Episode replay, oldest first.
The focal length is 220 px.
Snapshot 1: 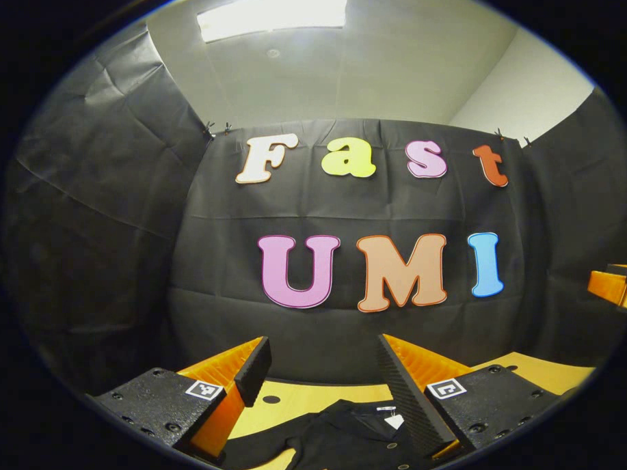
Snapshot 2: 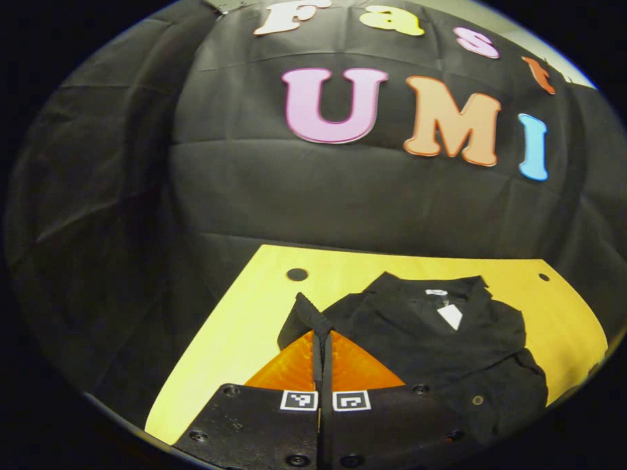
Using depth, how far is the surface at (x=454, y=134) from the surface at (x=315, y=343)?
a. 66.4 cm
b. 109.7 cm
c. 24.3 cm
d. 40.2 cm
a
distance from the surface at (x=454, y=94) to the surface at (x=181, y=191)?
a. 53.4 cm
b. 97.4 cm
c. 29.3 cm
b
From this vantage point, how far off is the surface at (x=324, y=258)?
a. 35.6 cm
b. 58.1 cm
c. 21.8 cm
b
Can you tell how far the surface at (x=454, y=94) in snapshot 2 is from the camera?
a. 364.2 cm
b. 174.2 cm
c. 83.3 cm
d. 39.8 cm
d
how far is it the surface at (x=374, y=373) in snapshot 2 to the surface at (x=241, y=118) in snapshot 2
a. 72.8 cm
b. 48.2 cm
a
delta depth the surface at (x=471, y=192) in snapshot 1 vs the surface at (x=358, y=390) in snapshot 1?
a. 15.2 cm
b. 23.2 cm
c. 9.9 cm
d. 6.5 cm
a
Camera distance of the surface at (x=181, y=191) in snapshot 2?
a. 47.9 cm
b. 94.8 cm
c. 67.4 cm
c
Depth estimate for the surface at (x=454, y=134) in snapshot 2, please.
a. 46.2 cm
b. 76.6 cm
a
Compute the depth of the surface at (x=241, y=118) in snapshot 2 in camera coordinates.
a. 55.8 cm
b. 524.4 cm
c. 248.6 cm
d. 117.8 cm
a
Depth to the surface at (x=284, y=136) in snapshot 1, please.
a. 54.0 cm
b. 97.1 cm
b
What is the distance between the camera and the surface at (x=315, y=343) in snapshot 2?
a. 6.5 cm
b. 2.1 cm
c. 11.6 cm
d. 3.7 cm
c
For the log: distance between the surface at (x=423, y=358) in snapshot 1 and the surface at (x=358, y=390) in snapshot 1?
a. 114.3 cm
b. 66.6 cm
b
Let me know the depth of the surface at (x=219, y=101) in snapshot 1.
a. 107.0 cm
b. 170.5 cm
b
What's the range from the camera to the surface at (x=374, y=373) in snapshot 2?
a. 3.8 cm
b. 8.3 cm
b
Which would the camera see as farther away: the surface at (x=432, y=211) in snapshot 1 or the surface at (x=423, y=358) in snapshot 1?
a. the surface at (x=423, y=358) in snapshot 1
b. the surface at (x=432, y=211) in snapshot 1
b
